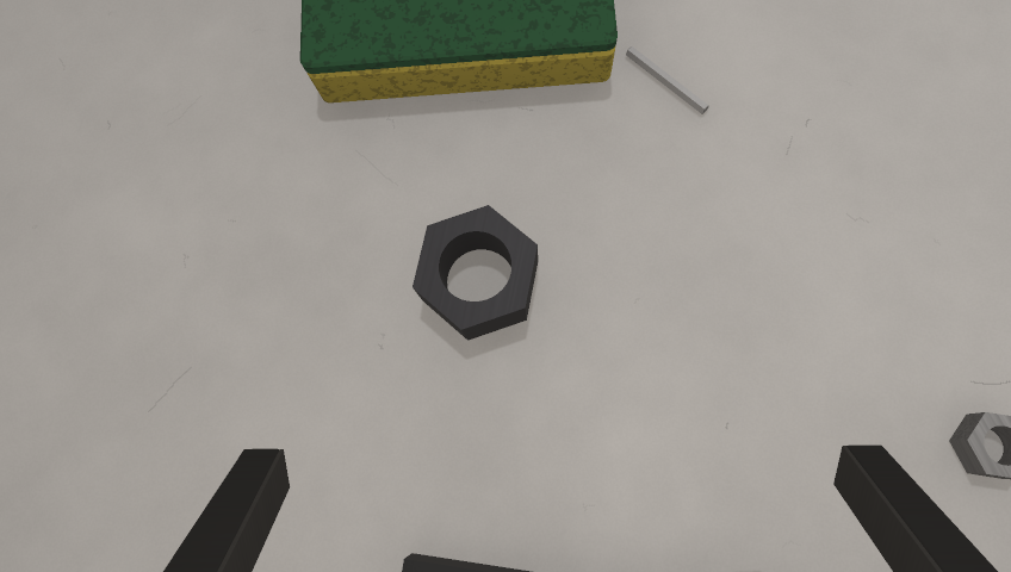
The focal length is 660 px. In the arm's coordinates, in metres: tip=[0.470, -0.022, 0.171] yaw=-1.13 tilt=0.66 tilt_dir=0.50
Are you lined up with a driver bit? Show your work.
Driver bit: pixel (667, 80)
Spot straight below the gripper: (554, 463)
Error right in the image ~ 0.047 m
Error up in the image ~ 0.142 m
Image right, in the arm's axes = (cos(yaw), sin(yaw)) = (cos(-1.13), sin(-1.13)) = (0.427, -0.904)
Image up, in the arm's axes = (-sin(yaw), cos(yaw)) = (0.904, 0.427)
Move = error right * image right + error up * image up = 0.047 * (0.427, -0.904) + 0.142 * (0.904, 0.427) = (0.148, 0.018) m
Target = tip + move = (0.470, -0.022) + (0.148, 0.018) = (0.618, -0.004) m
Length of the move = sqrt(0.148**2 + 0.018**2) = 0.149 m
Lined up (within 0.02 m)? 0.149 >= 0.02, so no
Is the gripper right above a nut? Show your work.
Nut: pixel (464, 241)
Spot straight below the gripper: (554, 463)
Error right in the image ~ -0.029 m
Error up in the image ~ 0.076 m
Image right, in the arm's axes = (cos(yaw), sin(yaw)) = (cos(-1.13), sin(-1.13)) = (0.427, -0.904)
Image up, in the arm's axes = (-sin(yaw), cos(yaw)) = (0.904, 0.427)
Move = error right * image right + error up * image up = -0.029 * (0.427, -0.904) + 0.076 * (0.904, 0.427) = (0.056, 0.059) m
Target = tip + move = (0.470, -0.022) + (0.056, 0.059) = (0.526, 0.037) m
Length of the move = sqrt(0.056**2 + 0.059**2) = 0.081 m
Lined up (within 0.02 m)? 0.081 >= 0.02, so no
